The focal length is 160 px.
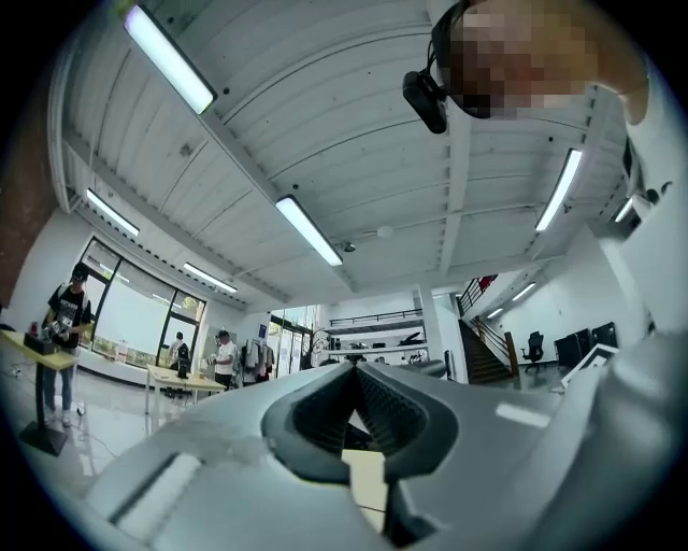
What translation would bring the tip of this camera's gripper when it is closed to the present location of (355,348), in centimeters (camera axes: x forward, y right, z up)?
(230.0, 12.3, -103.0)

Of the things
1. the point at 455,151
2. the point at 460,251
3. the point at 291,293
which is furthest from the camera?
the point at 291,293

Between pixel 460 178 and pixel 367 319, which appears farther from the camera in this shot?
pixel 367 319

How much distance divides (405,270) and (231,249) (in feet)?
9.237

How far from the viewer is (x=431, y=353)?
7.085ft

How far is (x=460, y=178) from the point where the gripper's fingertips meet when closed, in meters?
1.675

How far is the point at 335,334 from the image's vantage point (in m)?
2.655

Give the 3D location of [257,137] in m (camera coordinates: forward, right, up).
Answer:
(0.940, -0.703, 1.114)

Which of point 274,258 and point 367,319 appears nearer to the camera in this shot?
point 274,258

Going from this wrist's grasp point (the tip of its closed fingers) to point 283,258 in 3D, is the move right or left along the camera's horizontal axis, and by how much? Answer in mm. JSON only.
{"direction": "left", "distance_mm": 979}

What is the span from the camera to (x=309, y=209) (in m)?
1.607

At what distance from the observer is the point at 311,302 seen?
3331 millimetres

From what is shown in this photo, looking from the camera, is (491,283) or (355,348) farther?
(491,283)

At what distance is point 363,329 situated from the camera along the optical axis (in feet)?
8.188

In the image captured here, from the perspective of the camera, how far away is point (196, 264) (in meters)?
2.285

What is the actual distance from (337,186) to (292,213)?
48.8 cm

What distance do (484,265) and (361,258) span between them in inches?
86.23

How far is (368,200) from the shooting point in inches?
60.17

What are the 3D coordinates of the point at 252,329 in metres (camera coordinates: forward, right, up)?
(3.871, -2.526, -1.368)

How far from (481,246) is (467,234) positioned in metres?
0.530

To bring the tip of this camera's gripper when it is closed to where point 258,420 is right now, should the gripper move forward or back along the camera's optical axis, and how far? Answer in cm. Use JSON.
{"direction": "back", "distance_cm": 5.9}

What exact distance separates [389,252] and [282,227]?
4.829 ft

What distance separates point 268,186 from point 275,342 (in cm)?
428.8

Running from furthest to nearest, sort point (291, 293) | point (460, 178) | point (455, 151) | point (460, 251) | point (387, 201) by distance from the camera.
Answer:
point (291, 293) → point (460, 251) → point (387, 201) → point (460, 178) → point (455, 151)

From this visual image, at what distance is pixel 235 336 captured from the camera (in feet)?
11.358

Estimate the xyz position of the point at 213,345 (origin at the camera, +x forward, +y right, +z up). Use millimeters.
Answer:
(2862, -2969, -1501)

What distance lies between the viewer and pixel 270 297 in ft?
11.680
